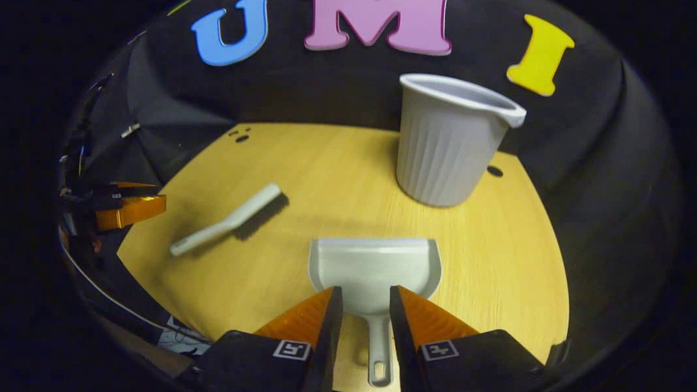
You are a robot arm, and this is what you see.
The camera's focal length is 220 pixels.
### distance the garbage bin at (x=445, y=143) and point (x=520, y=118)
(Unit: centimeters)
13.3

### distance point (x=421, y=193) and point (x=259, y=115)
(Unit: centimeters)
64.8

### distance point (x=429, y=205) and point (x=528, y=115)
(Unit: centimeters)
44.6

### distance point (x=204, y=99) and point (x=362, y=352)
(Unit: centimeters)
100.5

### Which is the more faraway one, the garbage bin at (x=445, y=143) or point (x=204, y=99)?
point (x=204, y=99)

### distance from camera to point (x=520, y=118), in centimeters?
21.1

